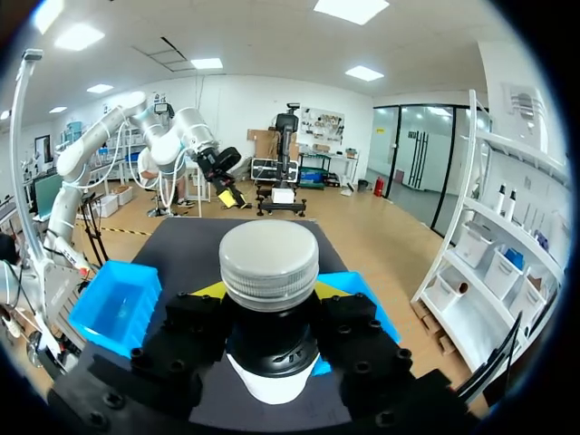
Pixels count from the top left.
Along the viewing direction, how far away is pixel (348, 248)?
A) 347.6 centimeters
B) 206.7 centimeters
B)

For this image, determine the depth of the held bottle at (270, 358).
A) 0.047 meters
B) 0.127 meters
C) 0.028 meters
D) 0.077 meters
D)

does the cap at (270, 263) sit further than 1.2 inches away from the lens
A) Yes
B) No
A)

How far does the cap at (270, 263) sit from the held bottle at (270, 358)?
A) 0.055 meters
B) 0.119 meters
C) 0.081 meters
A)

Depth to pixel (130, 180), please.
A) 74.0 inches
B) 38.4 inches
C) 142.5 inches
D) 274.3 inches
C)

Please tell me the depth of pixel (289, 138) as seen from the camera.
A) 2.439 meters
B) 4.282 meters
A)

